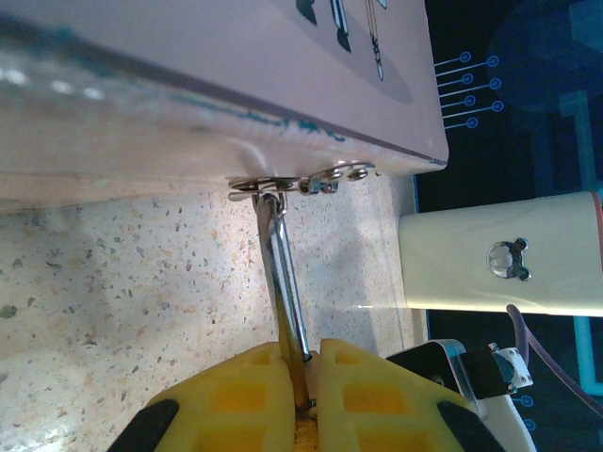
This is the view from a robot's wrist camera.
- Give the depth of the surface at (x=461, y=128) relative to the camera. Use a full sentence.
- Looking through the camera, the surface at (x=461, y=128) is about 0.604m away.
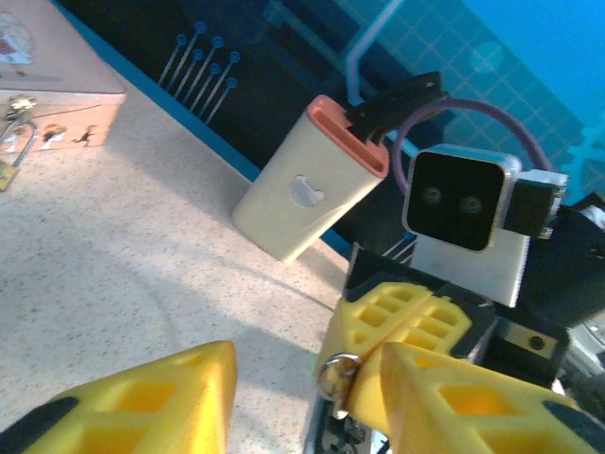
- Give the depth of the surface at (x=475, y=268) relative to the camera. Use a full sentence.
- Looking through the camera, the surface at (x=475, y=268) is about 0.173m away.
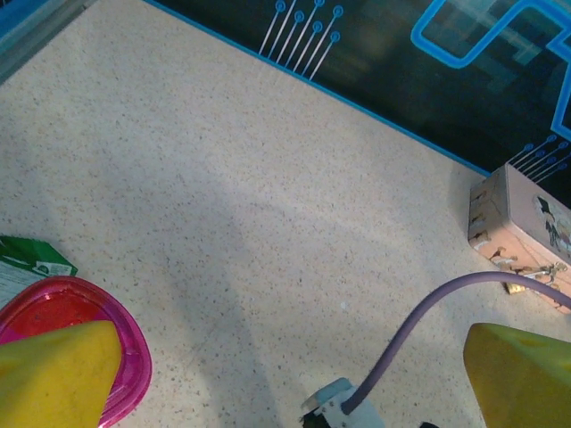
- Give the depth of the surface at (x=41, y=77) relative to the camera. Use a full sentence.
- Looking through the camera, the surface at (x=41, y=77) is about 0.415m away.
